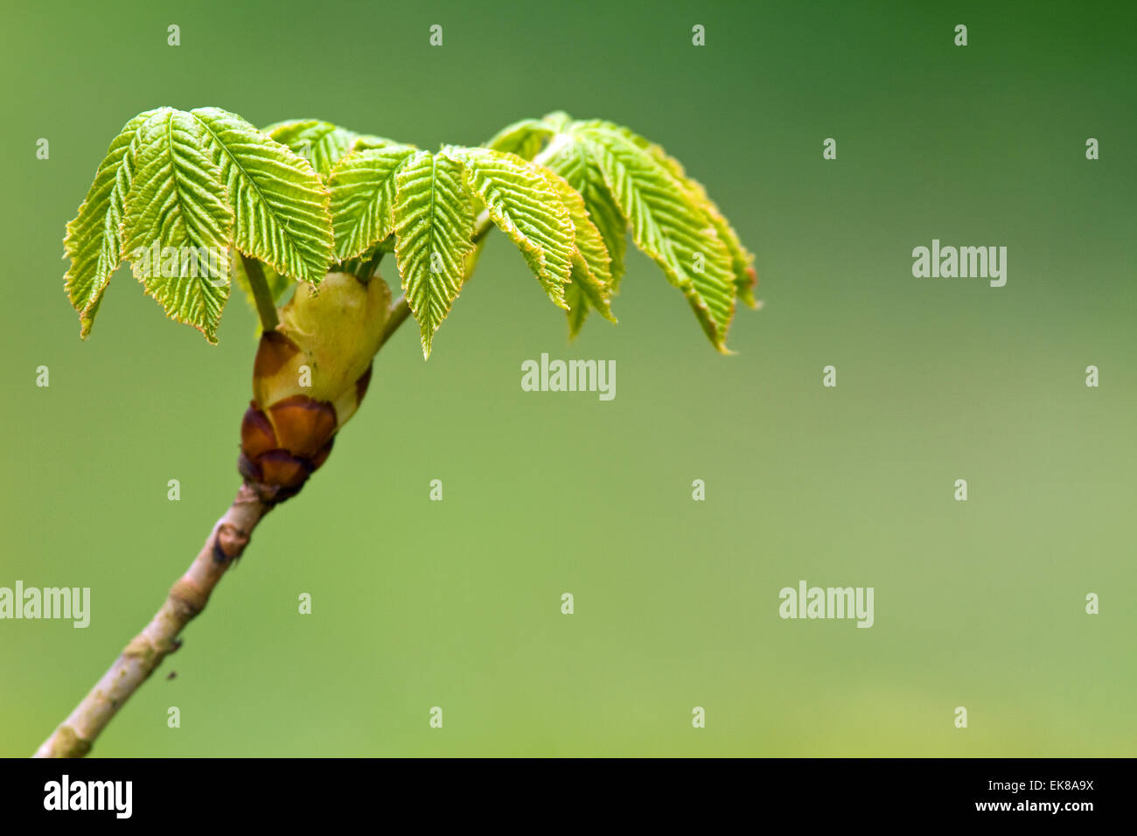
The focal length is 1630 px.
Does the palmate compound leaf at (197, 211) surpass 3.5 cm in width? yes
Which is closer: the midrib of leaf at (664, 243), the green leaflet at (180, 222)? the green leaflet
need width of the green leaflet at (180, 222)
Report lengths in cm. approx. 2 cm
How long is the sticky bud at (333, 386) please (cm)? approx. 4 cm
Judging by the image, how wide do you think the sticky bud at (333, 386) is (cm)? approx. 2 cm
